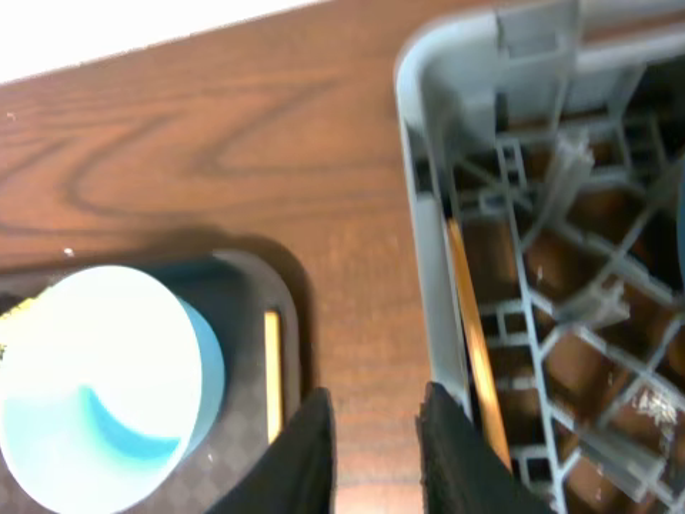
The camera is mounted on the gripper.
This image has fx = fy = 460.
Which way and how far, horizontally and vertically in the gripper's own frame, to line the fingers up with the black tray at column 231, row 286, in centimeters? left 8.2; down 6.0
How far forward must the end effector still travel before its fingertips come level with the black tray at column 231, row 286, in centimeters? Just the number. 17.0
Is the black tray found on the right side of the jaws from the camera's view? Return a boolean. False
